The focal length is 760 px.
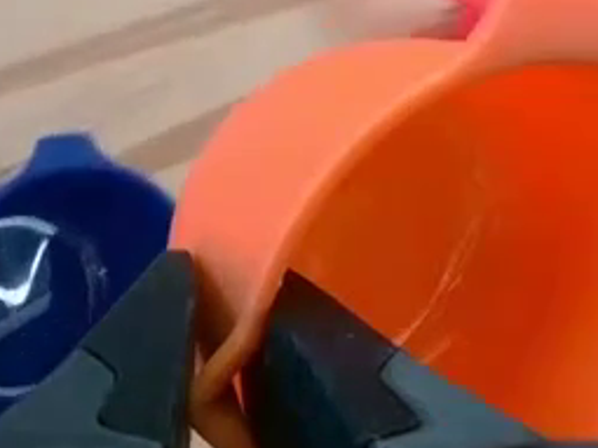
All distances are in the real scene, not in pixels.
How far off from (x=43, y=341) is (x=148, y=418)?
190 mm

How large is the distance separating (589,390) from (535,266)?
0.88 inches

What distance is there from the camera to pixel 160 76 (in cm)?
27.9

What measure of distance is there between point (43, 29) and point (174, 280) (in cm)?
18.4

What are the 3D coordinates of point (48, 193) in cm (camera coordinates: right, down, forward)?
(-6.9, -0.8, 20.0)

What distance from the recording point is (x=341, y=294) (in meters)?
0.142

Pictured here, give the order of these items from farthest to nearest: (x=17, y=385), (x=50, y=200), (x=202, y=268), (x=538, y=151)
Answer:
(x=17, y=385) → (x=50, y=200) → (x=538, y=151) → (x=202, y=268)

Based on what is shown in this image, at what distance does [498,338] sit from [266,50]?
0.646 feet

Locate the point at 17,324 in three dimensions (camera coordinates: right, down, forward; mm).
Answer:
(-88, 32, 231)

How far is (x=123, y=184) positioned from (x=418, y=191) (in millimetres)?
95

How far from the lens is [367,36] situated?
35.7 cm

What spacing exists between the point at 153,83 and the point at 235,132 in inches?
6.64

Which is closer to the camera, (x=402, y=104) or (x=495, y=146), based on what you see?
(x=402, y=104)

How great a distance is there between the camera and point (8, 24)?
0.238 metres

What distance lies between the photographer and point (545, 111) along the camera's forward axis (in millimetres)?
132

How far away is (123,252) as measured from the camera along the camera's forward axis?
231 millimetres

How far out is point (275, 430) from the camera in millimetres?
86

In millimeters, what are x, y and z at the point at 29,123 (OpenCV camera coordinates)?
(-91, -34, 243)

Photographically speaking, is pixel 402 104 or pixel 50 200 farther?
pixel 50 200

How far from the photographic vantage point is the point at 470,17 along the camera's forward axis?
0.407 m

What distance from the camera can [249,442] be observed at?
0.307 feet

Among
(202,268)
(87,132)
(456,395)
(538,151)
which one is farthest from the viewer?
(87,132)

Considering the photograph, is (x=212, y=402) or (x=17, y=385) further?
(x=17, y=385)
